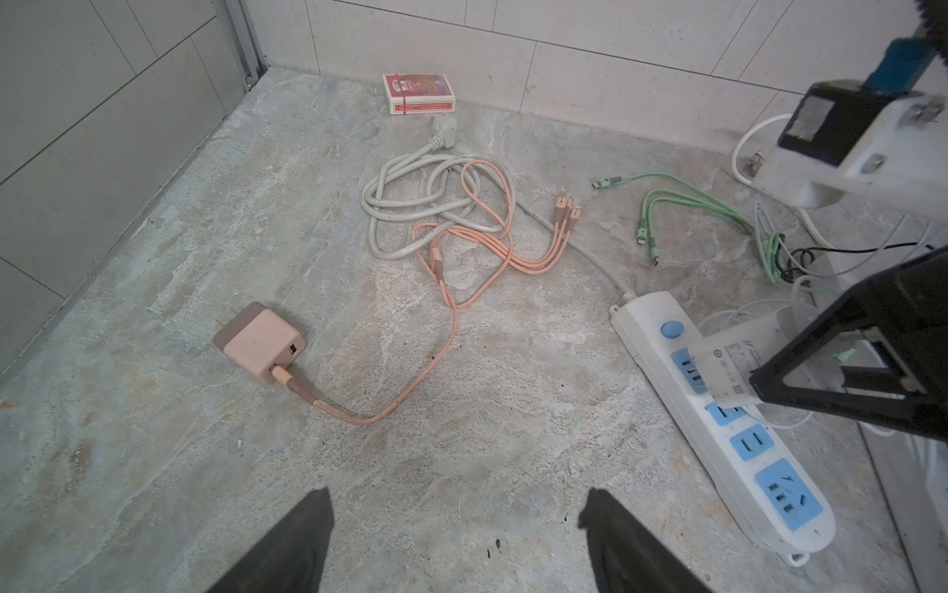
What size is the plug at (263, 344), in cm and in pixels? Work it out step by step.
True size ≈ 5.1 cm
Opposite edges: (232, 319), (288, 364)
Size in pixels = √((288 - 232)² + (364 - 319)²) = 72 px
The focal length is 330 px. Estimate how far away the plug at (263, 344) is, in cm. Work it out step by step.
Depth = focal length × true size / size in pixels = 330 × 5.1 / 72 = 23.4 cm
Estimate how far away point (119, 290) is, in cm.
27.7
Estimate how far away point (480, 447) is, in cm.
24.7
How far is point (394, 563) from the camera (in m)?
0.208
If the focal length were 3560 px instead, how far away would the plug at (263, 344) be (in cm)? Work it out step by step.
Depth = focal length × true size / size in pixels = 3560 × 5.1 / 72 = 252.2 cm
